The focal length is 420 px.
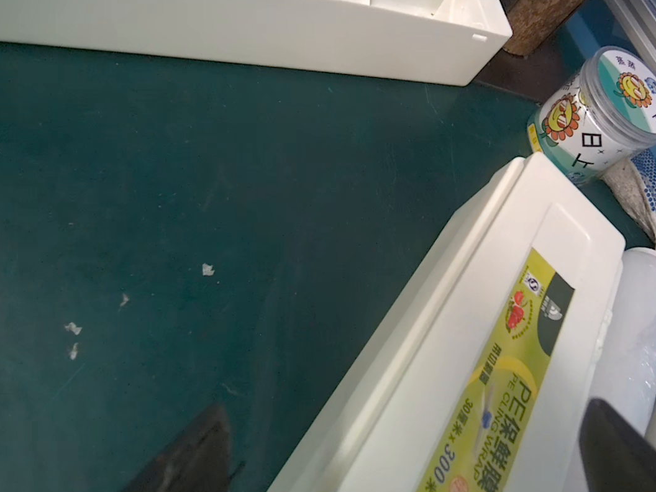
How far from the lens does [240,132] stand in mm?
281

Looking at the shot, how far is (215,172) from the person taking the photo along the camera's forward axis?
0.267 meters

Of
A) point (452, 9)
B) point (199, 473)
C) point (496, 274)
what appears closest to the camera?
point (199, 473)

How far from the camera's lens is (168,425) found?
0.219 meters

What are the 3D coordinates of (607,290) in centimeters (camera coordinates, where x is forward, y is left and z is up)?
(21.1, -15.4, -2.3)

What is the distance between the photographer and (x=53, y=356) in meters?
0.216

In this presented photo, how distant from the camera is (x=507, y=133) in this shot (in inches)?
14.18

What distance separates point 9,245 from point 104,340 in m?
0.061

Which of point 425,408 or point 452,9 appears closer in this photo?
point 425,408

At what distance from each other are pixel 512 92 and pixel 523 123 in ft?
0.108

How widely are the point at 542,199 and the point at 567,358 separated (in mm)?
79

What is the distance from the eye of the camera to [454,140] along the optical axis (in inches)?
13.24

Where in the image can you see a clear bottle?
(595, 121)

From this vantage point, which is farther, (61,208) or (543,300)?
(61,208)

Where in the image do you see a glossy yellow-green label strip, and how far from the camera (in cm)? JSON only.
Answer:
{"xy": [476, 425], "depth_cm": 16.5}

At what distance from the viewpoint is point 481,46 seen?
304 millimetres

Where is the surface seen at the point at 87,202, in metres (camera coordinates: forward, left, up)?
(0.241, 0.122, 0.023)

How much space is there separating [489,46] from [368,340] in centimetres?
23.1

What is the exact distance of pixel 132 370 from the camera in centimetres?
22.2
